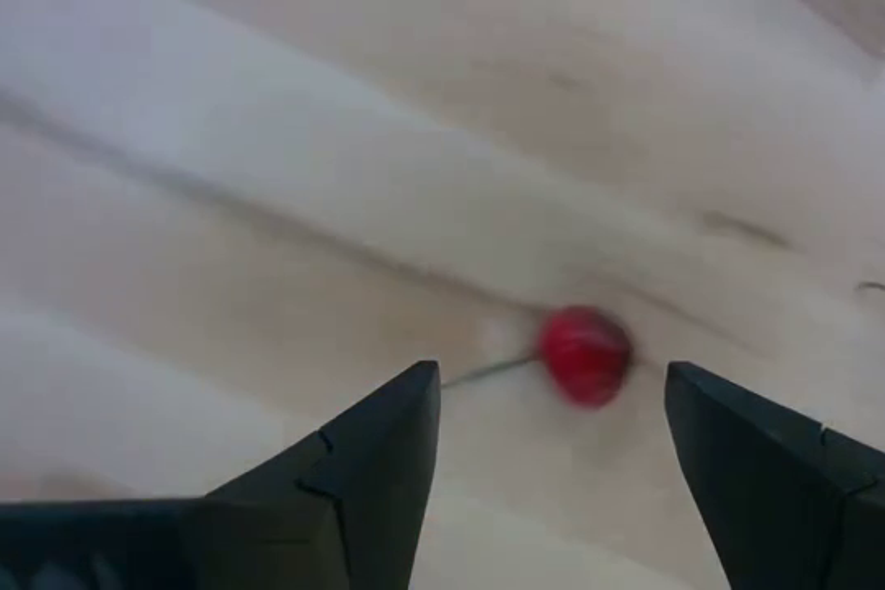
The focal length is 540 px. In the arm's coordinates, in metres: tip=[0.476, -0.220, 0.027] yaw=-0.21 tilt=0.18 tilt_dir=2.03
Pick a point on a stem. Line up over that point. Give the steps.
Stem: pixel (492, 371)
Going straight down, the gripper lands at: (570, 359)
Error right in the image: about -0.020 m
Error up in the image: about -0.008 m
Image right, in the arm's axes = (cos(yaw), sin(yaw)) = (cos(-0.21), sin(-0.21)) = (0.978, -0.208)
Image up, in the arm's axes = (-sin(yaw), cos(yaw)) = (0.208, 0.978)
Move = error right * image right + error up * image up = -0.020 * (0.978, -0.208) + (-0.008) * (0.208, 0.978) = (-0.021, -0.004) m
New position = tip + move = (0.476, -0.220) + (-0.021, -0.004) = (0.455, -0.224) m
Length of the move = sqrt((-0.021)^2 + (-0.004)^2) = 0.021 m
Lined up to begin with (within 0.02 m)? 0.021 >= 0.02, so no
